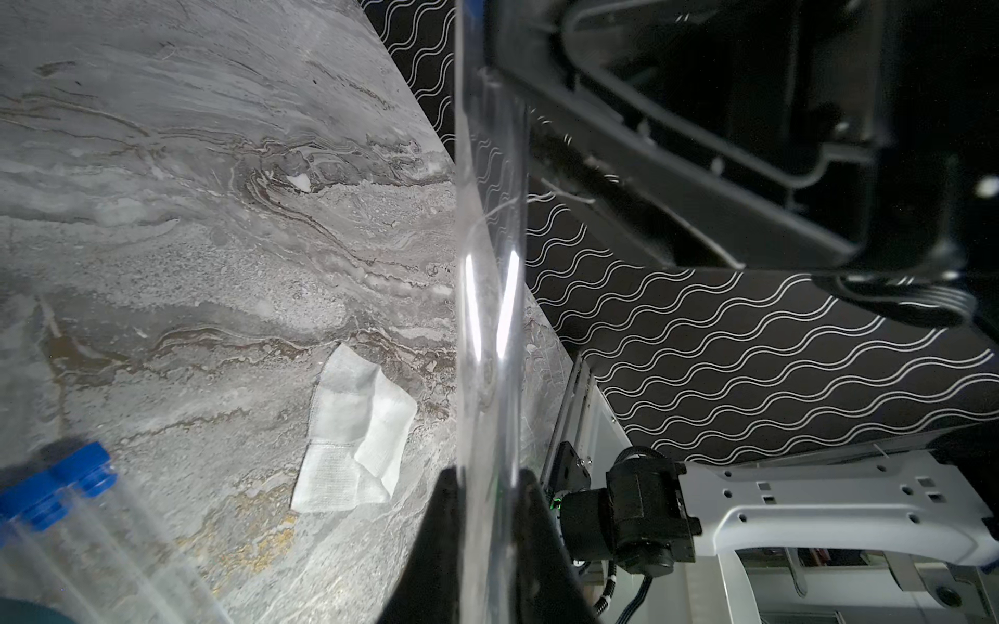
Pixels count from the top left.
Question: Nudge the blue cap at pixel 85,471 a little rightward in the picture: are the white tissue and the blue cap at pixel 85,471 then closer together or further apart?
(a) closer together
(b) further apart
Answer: a

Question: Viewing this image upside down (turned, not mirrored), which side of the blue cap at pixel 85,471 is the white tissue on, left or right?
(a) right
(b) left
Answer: b

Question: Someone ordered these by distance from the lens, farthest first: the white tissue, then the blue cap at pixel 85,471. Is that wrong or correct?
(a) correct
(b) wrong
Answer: a

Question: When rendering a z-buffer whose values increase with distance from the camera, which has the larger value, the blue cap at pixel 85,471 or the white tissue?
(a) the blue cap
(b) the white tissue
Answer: b

